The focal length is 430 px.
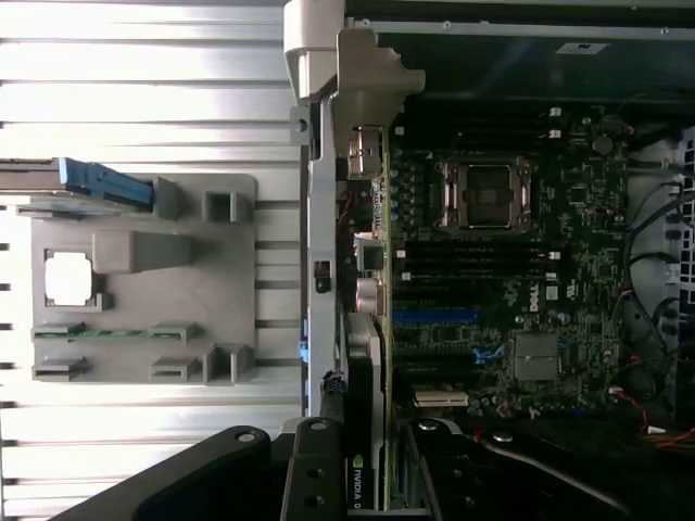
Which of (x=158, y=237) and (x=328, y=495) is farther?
(x=158, y=237)

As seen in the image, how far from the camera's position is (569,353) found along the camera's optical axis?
1.397 ft

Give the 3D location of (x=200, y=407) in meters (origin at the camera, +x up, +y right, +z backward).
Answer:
(-0.145, -0.149, -0.433)

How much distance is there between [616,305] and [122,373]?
19.32 inches

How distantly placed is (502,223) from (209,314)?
0.302 metres

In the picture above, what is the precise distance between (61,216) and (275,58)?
0.254 meters

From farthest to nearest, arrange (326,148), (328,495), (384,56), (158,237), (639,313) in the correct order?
(639,313) → (158,237) → (326,148) → (384,56) → (328,495)

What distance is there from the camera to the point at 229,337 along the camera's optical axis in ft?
1.404

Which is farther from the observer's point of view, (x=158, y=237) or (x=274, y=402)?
(x=274, y=402)

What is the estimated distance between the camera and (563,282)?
42.3 centimetres

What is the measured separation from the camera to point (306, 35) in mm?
256

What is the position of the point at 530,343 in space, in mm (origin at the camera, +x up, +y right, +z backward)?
(-77, 181, -420)

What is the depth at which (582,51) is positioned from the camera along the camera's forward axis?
306 millimetres

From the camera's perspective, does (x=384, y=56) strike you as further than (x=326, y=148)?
No

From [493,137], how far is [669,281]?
24.1 cm

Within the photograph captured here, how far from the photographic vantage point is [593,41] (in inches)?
10.89

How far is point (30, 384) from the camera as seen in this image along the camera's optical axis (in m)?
0.431

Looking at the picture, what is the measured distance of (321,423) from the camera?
109 mm

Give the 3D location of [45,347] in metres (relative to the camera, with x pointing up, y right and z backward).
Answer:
(-0.082, -0.300, -0.421)

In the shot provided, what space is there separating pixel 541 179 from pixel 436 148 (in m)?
0.109

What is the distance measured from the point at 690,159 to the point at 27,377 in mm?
703

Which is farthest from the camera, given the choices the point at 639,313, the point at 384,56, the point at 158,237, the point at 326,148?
the point at 639,313

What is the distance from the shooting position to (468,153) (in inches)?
16.18
